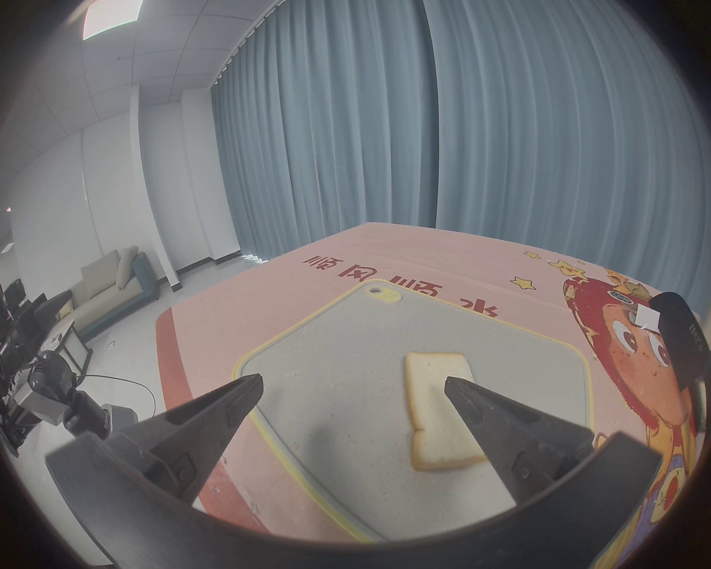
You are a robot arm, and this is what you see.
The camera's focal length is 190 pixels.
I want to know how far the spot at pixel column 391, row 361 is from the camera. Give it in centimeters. 14.0 cm
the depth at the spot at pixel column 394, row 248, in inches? 14.2 in
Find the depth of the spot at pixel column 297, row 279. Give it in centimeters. 28.2 cm
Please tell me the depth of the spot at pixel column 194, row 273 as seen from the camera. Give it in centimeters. 254.5 cm
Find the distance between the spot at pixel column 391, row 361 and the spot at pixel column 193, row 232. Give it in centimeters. 360.6 cm
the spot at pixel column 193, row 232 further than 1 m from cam yes
